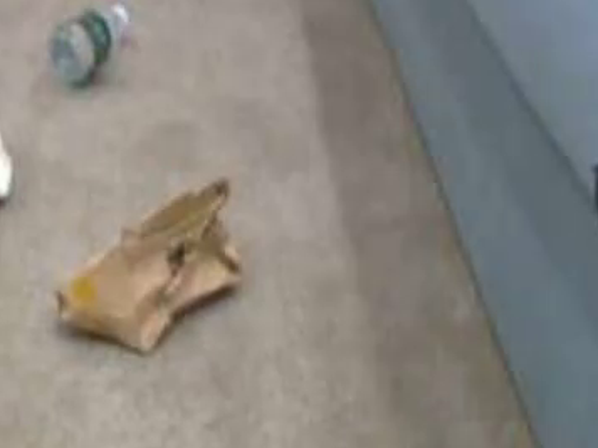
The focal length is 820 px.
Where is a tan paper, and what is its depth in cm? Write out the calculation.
Location: (170, 264)
Edge pixels: (83, 331), (223, 227)
Size in the image = √((223 − 83)² + (331 − 227)²) = 174 px
Physical size ≈ 15.6 cm
Distance from the camera = focal length × physical size / size in the image = 820 × 15.6 / 174 = 73.5 cm
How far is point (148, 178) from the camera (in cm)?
92.9
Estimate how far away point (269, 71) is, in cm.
116.1
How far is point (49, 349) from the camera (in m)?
0.72
